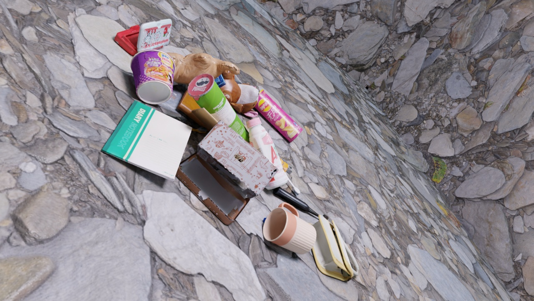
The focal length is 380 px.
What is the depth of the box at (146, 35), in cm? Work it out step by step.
Edge pixels: (114, 40), (171, 25)
Actual size parallel to the image plane ≈ 17.2 cm
Apparent size = √((171 - 114)² + (40 - 25)²) = 59 px
Distance = focal length × actual size / apparent size = 380 × 17.2 / 59 = 110.8 cm
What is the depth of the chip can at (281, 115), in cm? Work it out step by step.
Edge pixels: (258, 97), (296, 137)
Actual size parallel to the image plane ≈ 20.3 cm
Apparent size = √((296 - 258)² + (137 - 97)²) = 55 px
Distance = focal length × actual size / apparent size = 380 × 20.3 / 55 = 140.3 cm
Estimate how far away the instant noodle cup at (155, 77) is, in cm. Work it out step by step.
Edge pixels: (153, 49), (153, 104)
Actual size parallel to the image plane ≈ 13.6 cm
Apparent size = 104 - 49 = 55 px
Distance = focal length × actual size / apparent size = 380 × 13.6 / 55 = 94.0 cm
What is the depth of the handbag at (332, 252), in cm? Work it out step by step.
Edge pixels: (319, 216), (355, 277)
Actual size parallel to the image plane ≈ 19.6 cm
Apparent size = √((355 - 319)² + (277 - 216)²) = 71 px
Distance = focal length × actual size / apparent size = 380 × 19.6 / 71 = 104.9 cm
